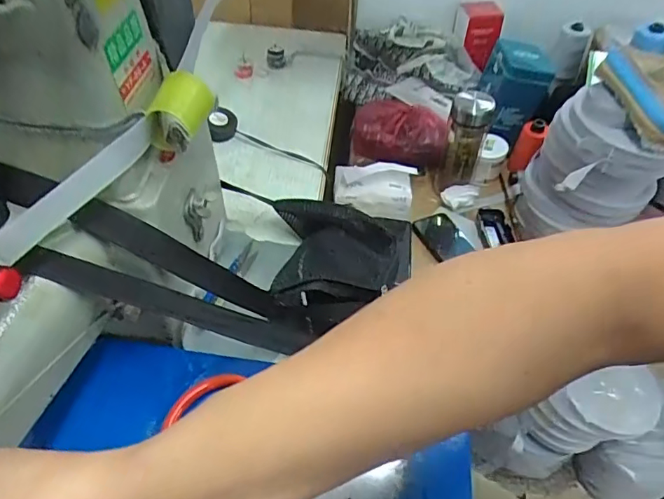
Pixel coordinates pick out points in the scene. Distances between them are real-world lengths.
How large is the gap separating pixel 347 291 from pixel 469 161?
684 millimetres

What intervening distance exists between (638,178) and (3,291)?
895 mm

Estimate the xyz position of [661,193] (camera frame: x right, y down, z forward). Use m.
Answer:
(0.597, -0.102, 0.930)

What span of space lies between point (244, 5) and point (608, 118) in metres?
0.729

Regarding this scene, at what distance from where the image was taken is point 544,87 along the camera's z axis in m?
1.281

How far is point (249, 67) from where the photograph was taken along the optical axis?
87.7 centimetres

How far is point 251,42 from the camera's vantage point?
33.46 inches

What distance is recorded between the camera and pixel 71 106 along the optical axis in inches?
13.41

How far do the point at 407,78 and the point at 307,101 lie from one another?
414 mm

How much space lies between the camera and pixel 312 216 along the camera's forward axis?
57.4 cm

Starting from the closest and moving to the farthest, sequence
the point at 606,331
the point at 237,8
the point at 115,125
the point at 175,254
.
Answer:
the point at 606,331, the point at 115,125, the point at 175,254, the point at 237,8

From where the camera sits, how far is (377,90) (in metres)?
1.290

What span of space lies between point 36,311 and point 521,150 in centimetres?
103.6

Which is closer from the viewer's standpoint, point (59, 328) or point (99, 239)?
point (59, 328)

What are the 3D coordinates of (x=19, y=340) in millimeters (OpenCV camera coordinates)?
(-192, 56, 316)

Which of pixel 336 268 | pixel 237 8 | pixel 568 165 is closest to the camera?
pixel 336 268

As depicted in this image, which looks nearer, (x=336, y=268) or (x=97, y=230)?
(x=97, y=230)

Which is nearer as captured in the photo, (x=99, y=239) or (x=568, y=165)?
(x=99, y=239)

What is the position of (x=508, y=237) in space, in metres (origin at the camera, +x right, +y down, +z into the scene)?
(0.343, -0.024, 1.000)

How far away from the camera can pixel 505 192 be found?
1081 mm

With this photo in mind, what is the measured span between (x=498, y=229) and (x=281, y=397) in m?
0.861

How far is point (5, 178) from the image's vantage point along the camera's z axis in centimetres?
37.1

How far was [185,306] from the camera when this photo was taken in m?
0.387
